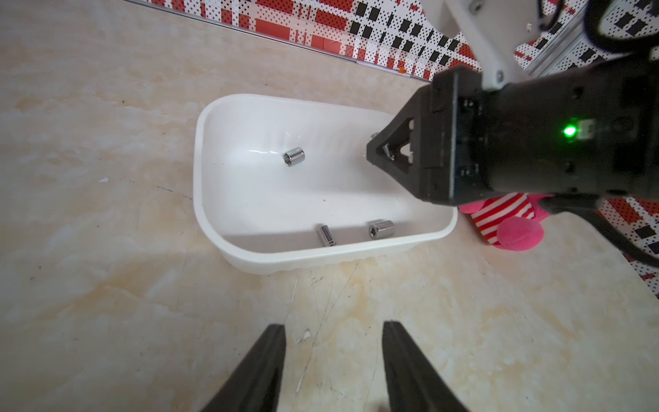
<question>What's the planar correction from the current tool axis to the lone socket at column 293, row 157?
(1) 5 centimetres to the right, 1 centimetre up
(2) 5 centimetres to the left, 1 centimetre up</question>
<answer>2</answer>
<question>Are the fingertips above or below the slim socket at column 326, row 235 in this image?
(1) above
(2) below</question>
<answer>2</answer>
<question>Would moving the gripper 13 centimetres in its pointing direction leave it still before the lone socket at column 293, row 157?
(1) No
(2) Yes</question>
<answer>2</answer>
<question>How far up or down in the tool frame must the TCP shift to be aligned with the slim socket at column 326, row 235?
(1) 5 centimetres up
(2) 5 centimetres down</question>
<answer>2</answer>
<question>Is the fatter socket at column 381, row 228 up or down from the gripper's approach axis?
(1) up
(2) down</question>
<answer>2</answer>
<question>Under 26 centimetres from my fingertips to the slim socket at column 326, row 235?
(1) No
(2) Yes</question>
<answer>2</answer>
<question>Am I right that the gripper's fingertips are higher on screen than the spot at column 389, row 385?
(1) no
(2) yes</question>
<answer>2</answer>
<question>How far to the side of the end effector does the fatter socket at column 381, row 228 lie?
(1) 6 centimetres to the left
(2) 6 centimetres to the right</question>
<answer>2</answer>
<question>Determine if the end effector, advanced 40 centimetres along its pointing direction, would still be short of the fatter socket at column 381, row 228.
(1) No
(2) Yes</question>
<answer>1</answer>
